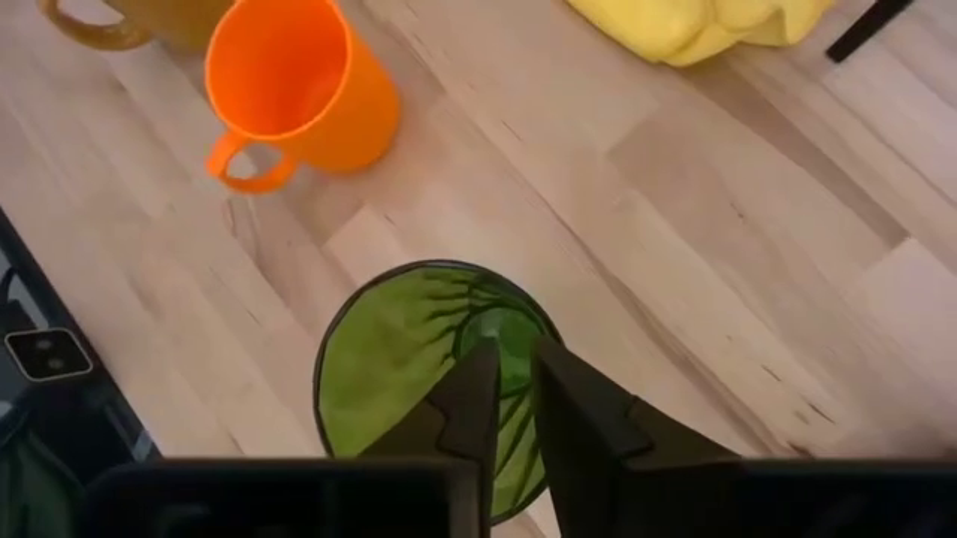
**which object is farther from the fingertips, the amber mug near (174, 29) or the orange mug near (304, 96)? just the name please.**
The amber mug

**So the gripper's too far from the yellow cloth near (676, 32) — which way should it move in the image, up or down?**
Up

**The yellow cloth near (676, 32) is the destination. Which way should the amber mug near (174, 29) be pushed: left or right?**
Right

